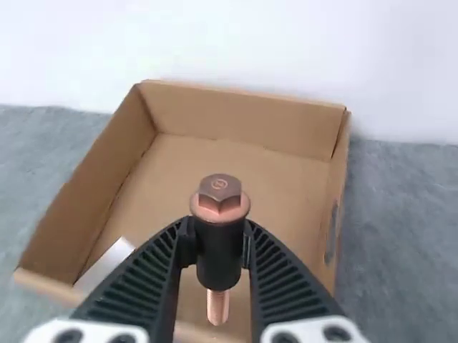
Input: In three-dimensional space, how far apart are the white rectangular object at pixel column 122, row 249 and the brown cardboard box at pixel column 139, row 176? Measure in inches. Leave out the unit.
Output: 2.9
